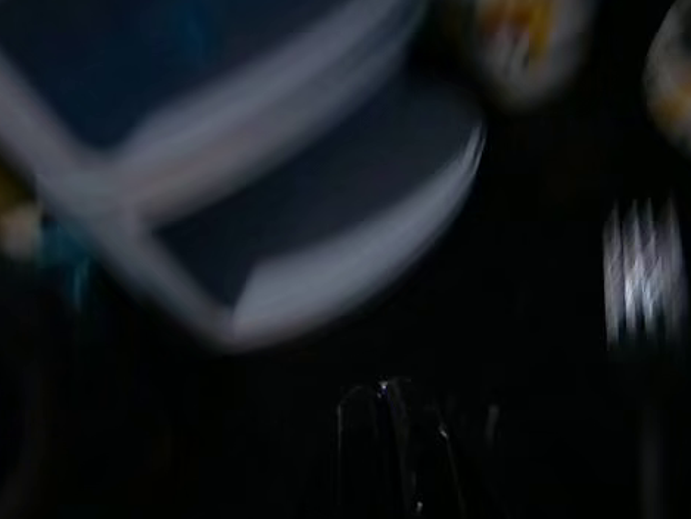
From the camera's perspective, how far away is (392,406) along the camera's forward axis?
9.2 cm

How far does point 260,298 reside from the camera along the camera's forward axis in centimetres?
31.5

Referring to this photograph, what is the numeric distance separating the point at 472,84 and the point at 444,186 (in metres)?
0.110

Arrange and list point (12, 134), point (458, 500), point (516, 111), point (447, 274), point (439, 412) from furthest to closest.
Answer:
1. point (516, 111)
2. point (447, 274)
3. point (12, 134)
4. point (439, 412)
5. point (458, 500)

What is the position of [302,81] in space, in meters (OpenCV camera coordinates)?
(-0.018, -0.075, 0.255)

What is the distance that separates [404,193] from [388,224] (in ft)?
0.082

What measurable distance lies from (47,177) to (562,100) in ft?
0.911

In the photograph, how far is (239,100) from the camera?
0.864ft

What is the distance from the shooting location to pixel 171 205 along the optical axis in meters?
0.251

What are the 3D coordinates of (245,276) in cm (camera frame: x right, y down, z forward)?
(-5.4, 0.9, 32.2)

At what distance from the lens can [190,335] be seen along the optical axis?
317 mm

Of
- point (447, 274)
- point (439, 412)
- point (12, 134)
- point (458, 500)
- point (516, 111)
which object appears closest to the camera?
point (458, 500)

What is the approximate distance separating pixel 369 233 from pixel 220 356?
10.4cm

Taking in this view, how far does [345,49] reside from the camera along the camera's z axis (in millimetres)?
258

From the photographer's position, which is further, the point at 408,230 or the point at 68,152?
the point at 408,230

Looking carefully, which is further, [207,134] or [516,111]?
[516,111]

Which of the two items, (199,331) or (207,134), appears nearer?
(207,134)

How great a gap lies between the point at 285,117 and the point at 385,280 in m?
0.102

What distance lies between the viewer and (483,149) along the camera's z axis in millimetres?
351

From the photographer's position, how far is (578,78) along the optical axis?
14.05 inches

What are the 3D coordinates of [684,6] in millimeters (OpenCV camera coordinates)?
(145, -108, 257)

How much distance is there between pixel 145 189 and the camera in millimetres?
252

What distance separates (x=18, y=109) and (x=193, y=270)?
10.5 cm
